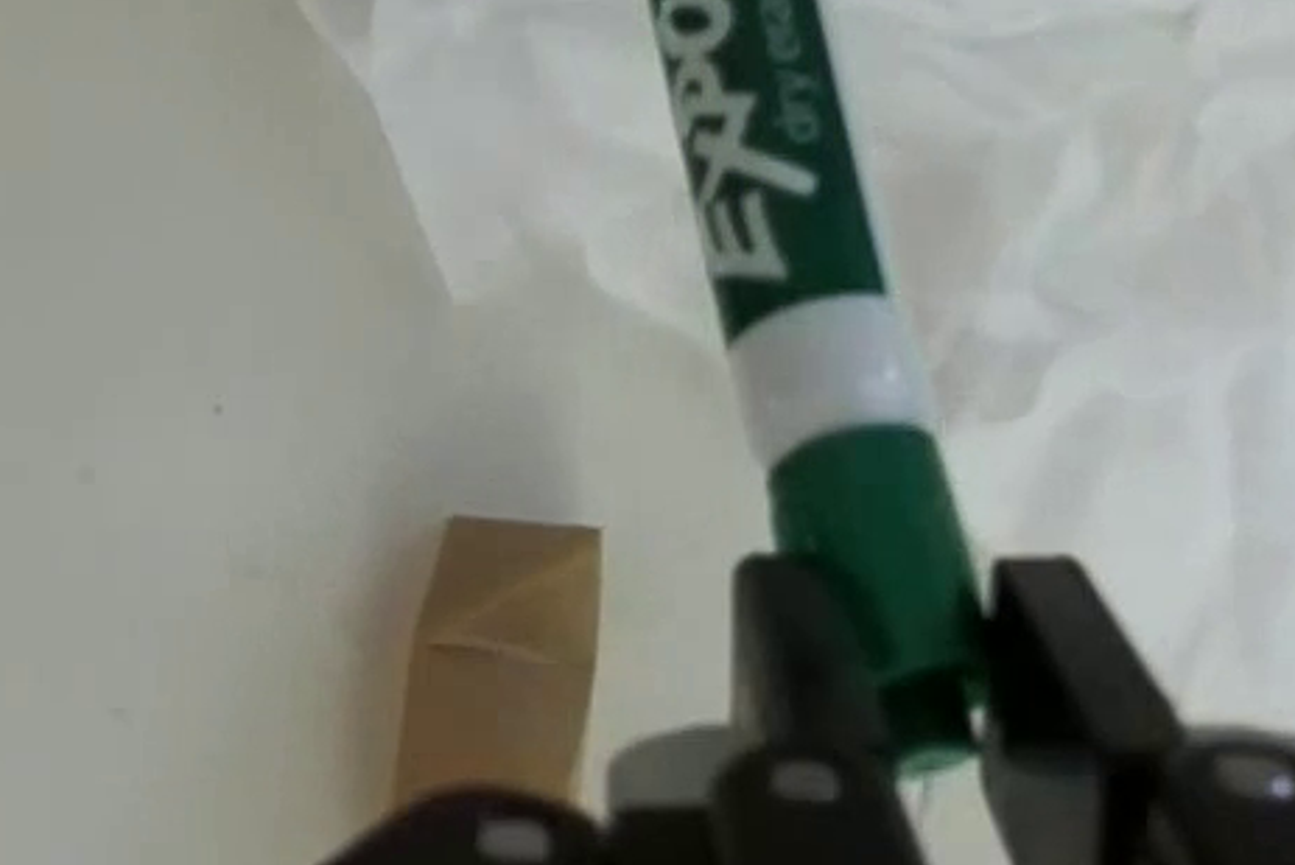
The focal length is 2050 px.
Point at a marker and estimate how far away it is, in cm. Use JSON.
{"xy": [748, 23], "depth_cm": 19.2}
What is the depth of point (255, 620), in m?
0.260
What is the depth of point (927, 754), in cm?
16.7
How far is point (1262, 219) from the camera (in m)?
0.245
